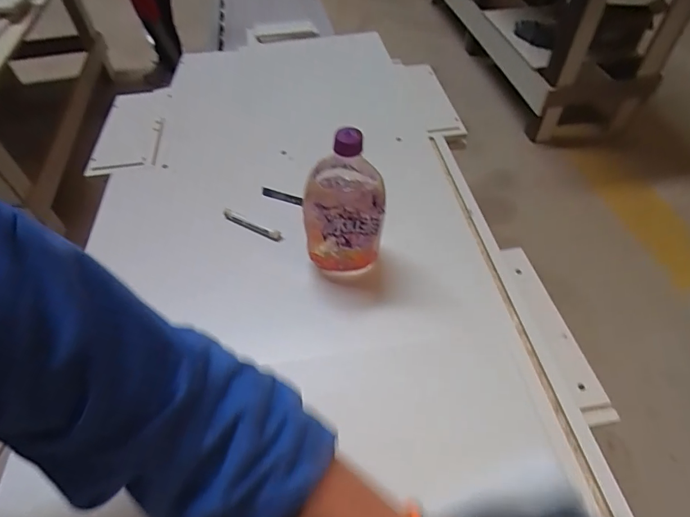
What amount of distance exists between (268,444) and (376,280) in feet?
1.022

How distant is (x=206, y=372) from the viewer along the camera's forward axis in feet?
0.880

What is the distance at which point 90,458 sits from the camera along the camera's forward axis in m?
0.238

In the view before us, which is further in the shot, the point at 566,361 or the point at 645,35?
the point at 645,35

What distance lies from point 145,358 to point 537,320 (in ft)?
2.402

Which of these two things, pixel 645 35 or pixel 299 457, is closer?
pixel 299 457

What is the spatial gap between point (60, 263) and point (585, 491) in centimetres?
43.5

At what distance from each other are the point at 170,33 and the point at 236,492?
101.26 inches

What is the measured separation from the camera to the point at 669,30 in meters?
1.786

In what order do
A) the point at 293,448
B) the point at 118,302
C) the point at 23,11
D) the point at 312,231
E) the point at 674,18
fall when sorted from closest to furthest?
1. the point at 118,302
2. the point at 293,448
3. the point at 312,231
4. the point at 23,11
5. the point at 674,18

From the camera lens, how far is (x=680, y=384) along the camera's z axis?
1.467m

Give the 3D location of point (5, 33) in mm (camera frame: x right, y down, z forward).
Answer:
(-1143, -758, 1399)

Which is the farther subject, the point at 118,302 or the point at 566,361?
the point at 566,361

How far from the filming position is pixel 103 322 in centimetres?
22.9

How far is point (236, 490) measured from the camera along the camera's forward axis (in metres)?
0.258

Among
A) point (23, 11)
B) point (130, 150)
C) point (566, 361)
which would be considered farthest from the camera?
point (23, 11)

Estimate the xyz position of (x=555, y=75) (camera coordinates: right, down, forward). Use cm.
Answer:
(92.0, -80.3, 181.3)

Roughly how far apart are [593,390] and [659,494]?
1207 millimetres

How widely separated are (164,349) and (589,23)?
200.0cm

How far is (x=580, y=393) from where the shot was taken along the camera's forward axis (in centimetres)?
69.0

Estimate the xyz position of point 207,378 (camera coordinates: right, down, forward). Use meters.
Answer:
(-0.089, 0.077, 0.267)

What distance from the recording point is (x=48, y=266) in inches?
8.35

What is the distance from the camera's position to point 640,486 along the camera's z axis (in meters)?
1.502
